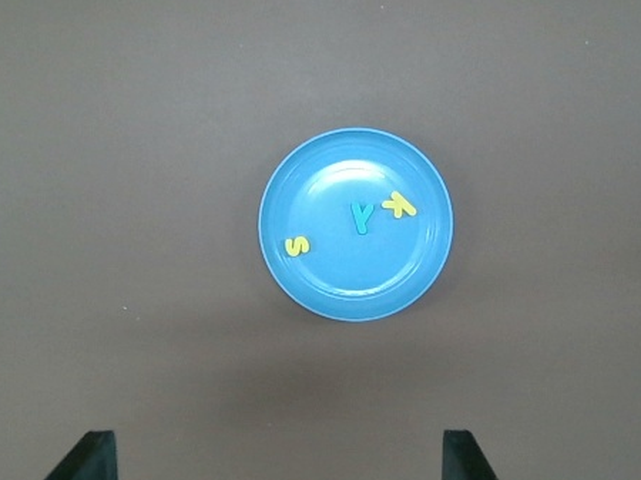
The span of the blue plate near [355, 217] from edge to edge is 19.6 centimetres.
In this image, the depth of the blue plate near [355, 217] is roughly 57.6 centimetres.
